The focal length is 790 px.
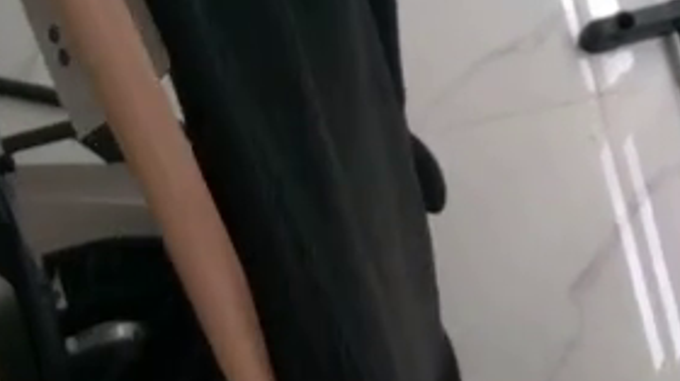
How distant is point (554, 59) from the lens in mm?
1024

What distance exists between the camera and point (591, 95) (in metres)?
1.010

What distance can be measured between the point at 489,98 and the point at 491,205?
14.1 centimetres

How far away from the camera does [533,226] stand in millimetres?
986

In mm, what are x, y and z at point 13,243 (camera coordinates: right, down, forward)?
(-158, 27, 405)

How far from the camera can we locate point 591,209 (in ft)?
3.225

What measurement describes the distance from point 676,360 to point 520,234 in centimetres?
25.5

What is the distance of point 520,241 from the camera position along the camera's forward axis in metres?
0.985

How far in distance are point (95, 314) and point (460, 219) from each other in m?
0.445

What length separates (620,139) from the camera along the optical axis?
0.996 m

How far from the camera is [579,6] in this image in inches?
40.68

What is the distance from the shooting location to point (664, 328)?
3.101 feet

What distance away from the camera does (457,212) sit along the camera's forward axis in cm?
100.2

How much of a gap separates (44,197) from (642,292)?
698 mm

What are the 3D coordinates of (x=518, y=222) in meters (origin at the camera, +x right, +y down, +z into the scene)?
(0.230, 0.040, 0.989)

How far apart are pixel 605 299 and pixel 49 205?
64.9 cm

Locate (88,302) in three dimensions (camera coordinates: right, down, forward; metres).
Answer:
(-0.252, 0.115, 0.828)
